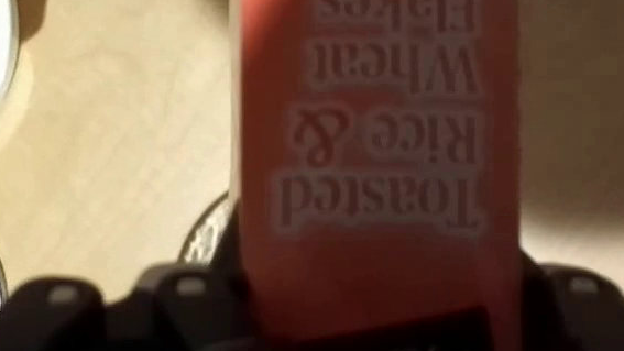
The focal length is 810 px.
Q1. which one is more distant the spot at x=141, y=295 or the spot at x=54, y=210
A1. spot at x=54, y=210

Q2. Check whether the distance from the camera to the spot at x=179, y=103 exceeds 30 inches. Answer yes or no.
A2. no

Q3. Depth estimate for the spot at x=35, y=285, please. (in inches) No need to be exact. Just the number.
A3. 5

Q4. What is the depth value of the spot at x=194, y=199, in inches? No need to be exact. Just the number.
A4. 18

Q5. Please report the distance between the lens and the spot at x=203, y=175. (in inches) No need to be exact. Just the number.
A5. 18

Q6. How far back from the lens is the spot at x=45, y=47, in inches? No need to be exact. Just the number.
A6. 18

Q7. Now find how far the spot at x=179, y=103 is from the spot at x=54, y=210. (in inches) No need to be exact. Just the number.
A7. 4

